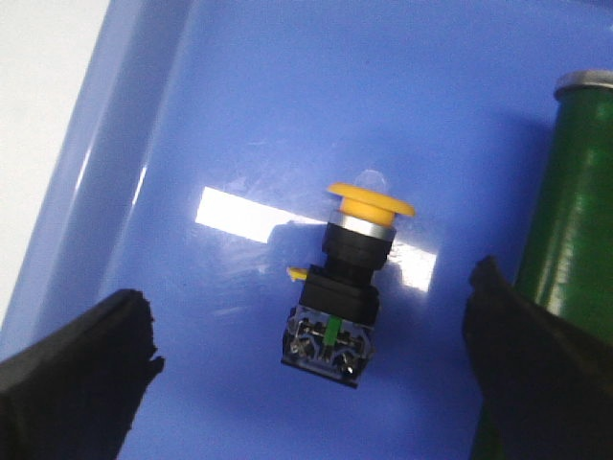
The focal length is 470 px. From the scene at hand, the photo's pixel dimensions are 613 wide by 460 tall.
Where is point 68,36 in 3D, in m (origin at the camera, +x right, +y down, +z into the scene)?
(-0.117, -0.084, 0.232)

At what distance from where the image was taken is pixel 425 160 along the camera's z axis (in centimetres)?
22.4

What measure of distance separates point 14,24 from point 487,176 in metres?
0.242

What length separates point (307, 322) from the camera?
0.638ft

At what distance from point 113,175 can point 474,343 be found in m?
0.167

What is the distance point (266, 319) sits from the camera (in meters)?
0.220

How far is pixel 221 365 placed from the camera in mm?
219

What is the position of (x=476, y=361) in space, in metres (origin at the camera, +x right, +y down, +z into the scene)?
(0.039, 0.035, 0.108)

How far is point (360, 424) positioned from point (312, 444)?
0.078 ft

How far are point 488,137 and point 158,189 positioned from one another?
159 millimetres

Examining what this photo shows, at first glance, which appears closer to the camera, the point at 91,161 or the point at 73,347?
the point at 73,347

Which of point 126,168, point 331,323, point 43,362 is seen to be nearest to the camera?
point 43,362

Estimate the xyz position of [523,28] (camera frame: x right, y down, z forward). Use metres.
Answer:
(0.104, -0.087, 0.228)

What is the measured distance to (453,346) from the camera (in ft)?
0.710

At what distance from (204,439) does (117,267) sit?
89 mm

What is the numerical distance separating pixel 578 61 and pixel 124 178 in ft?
0.724

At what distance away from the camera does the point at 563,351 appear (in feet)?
0.251

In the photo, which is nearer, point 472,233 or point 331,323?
point 331,323

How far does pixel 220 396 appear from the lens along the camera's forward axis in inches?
8.59

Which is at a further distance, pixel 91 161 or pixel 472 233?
pixel 472 233

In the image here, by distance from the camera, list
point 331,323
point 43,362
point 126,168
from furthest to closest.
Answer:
point 126,168 → point 331,323 → point 43,362

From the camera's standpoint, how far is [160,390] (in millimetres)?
219

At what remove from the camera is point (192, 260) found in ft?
0.732
